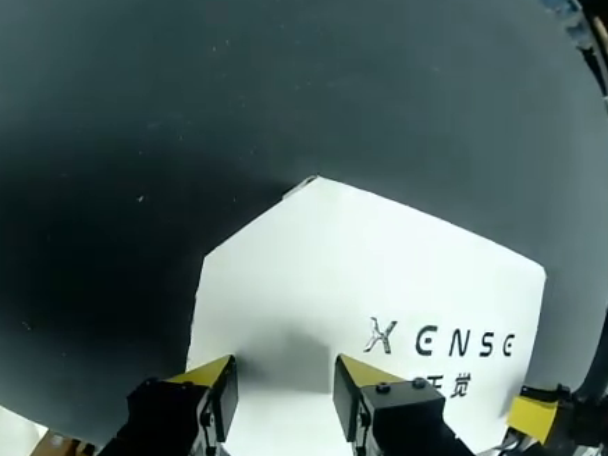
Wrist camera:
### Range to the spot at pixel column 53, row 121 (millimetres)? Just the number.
119

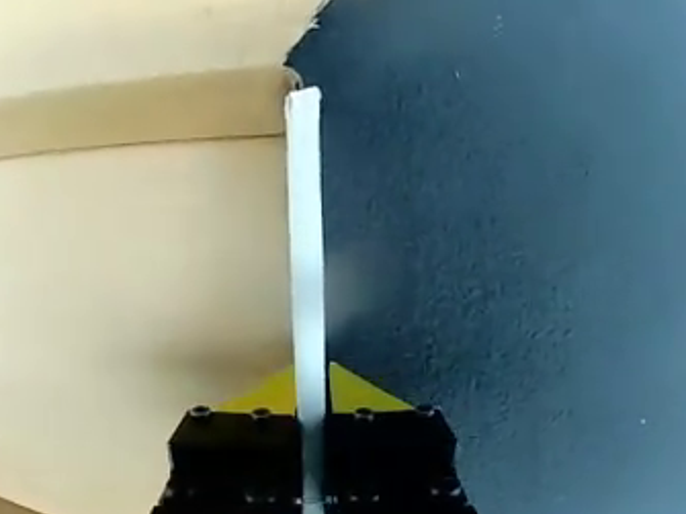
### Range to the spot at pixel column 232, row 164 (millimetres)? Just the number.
103

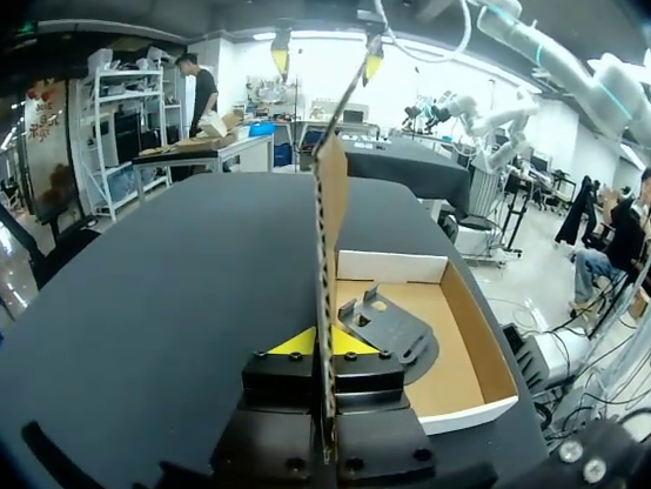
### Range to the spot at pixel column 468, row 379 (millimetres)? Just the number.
178

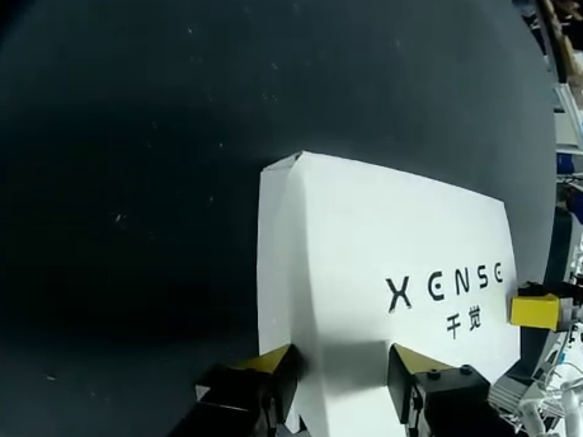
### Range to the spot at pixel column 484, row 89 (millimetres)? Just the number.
224

